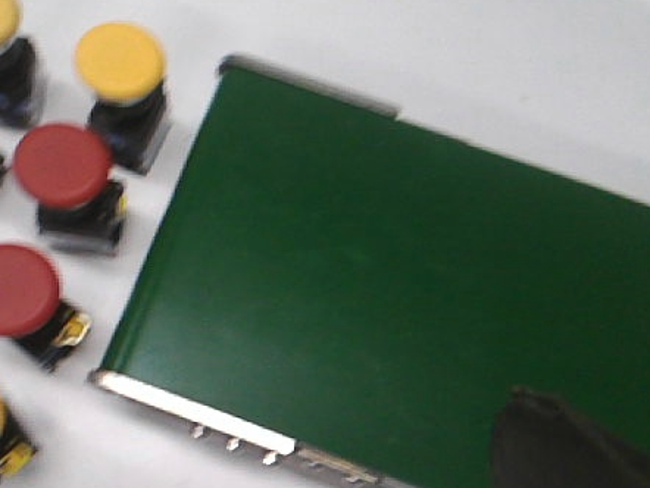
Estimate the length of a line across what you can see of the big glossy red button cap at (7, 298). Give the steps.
Actual size ≈ 3.5 cm
Endpoints: (7, 244), (7, 335)
Size in the image = 335 - 244 = 91 px
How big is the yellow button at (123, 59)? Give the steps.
Actual size ≈ 3.5 cm
Endpoints: (84, 79), (158, 42)
Size in the image = sqrt((158 - 84)^2 + (79 - 42)^2) = 83 px
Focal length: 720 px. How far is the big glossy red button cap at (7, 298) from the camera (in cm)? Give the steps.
Distance = focal length * actual size / size in the image = 720 * 3.5 / 91 = 27.7 cm
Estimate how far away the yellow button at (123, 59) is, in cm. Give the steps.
Distance = focal length * actual size / size in the image = 720 * 3.5 / 83 = 30.4 cm
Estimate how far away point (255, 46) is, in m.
0.399
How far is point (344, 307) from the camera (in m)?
0.284
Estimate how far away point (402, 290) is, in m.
0.288
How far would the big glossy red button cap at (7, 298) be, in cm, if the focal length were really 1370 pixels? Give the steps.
Distance = focal length * actual size / size in the image = 1370 * 3.5 / 91 = 52.7 cm
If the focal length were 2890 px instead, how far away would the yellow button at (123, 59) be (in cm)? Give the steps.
Distance = focal length * actual size / size in the image = 2890 * 3.5 / 83 = 121.9 cm
